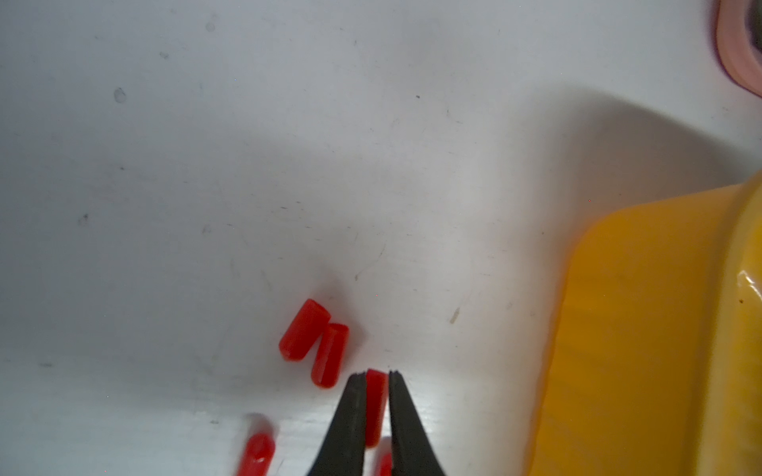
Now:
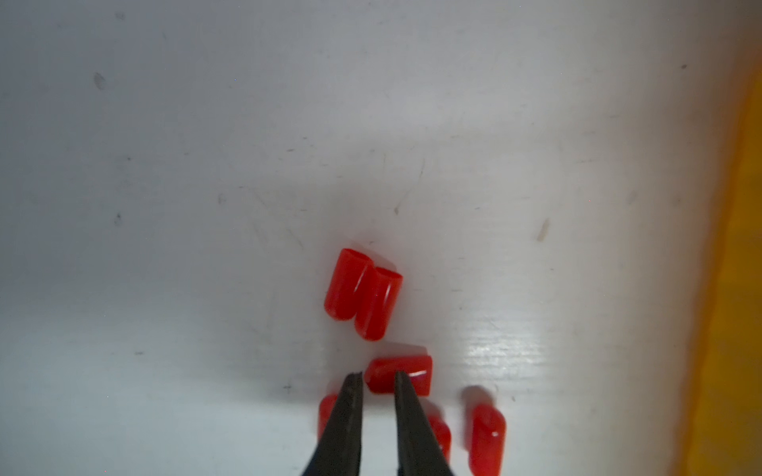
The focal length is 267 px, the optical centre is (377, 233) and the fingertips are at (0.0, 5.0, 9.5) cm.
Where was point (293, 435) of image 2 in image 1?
out of view
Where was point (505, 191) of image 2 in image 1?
[434, 282]
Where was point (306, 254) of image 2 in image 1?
[272, 297]
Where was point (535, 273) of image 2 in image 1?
[445, 347]
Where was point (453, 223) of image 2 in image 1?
[396, 296]
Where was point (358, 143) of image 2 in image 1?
[339, 219]
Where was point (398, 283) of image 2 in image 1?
[346, 335]
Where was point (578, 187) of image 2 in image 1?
[479, 290]
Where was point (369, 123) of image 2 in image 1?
[351, 206]
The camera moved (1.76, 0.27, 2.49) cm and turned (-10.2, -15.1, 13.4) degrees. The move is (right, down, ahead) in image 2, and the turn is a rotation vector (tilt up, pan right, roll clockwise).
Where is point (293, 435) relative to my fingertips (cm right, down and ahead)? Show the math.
In image 1: out of view, so can't triangulate
Depth ~ 10.9 cm
Right of the camera ~ -3.5 cm
Down from the camera ~ 7.8 cm
Offset = (right, down, depth) - fingertips = (-3.5, 7.8, 10.9) - (0.0, 5.0, 9.5) = (-3.5, 2.8, 1.4) cm
Would the fingertips close on that exact spot? no
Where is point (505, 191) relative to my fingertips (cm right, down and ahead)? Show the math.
In image 1: (434, 282)
Lens distortion: small, but non-square pixels can throw off triangulation
Depth ~ 9.0 cm
Right of the camera = (x - centre x) * depth / focal length = (505 - 377) * 9.0 / 267 = 4.3 cm
Down from the camera = (y - centre y) * depth / focal length = (191 - 233) * 9.0 / 267 = -1.4 cm
Offset = (right, down, depth) - fingertips = (4.3, -1.4, 9.0) - (0.0, 5.0, 9.5) = (4.3, -6.4, -0.5) cm
Would the fingertips close on that exact spot? no
